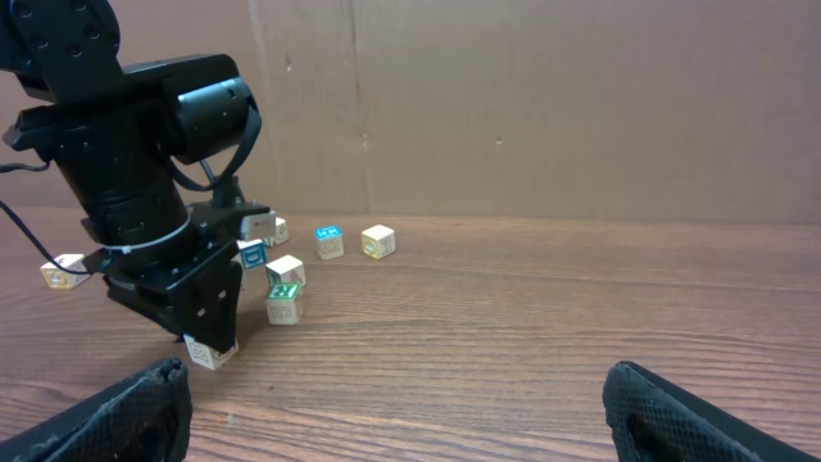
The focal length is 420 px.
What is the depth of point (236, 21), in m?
0.565
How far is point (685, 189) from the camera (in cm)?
56.6
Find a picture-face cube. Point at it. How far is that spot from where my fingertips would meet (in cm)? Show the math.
Where the fingertips would meet: pixel (405, 382), depth: about 9.5 cm
Picture-face cube: pixel (284, 295), depth: about 40.5 cm
Ahead = object depth - fingertip depth = 40.5 - 9.5 = 31.0 cm
Right of the fingertips: about -11.9 cm
Down from the fingertips: about 3.0 cm
Total distance = sqrt(ahead^2 + right^2 + down^2) = sqrt(31.0^2 + (-11.9)^2 + 3.0^2) = 33.3 cm
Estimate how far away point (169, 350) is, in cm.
38.3
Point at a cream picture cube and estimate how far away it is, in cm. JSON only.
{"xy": [207, 357], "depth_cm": 35.7}
